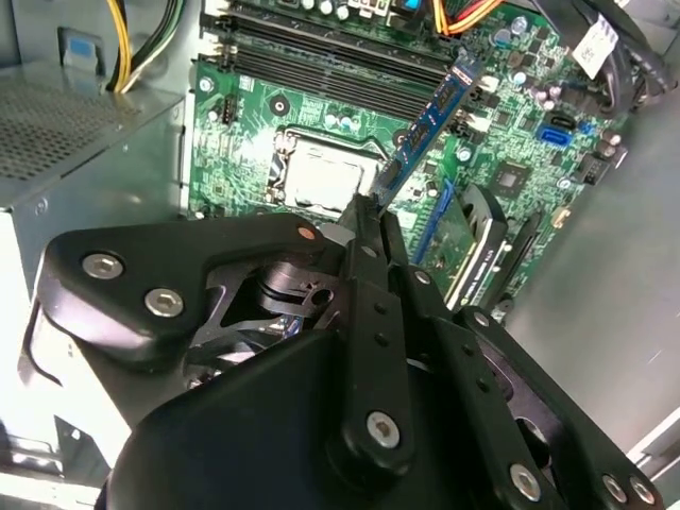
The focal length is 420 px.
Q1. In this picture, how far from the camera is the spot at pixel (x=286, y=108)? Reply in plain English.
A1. The depth is 24.6cm.

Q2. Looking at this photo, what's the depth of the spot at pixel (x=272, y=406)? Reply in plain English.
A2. Roughly 6.8cm from the viewpoint.

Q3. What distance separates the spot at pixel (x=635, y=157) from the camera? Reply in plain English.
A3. I'd estimate 22.8cm.

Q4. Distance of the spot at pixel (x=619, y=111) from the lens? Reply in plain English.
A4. Depth: 18.5cm.

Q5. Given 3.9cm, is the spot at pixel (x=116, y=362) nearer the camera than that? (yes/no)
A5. no

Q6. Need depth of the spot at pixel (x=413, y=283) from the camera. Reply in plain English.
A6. It's 12.3cm away.

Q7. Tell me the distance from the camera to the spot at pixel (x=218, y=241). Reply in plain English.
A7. That's 9.5cm.

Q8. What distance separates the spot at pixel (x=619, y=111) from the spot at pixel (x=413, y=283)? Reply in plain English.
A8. Estimated: 14.1cm.

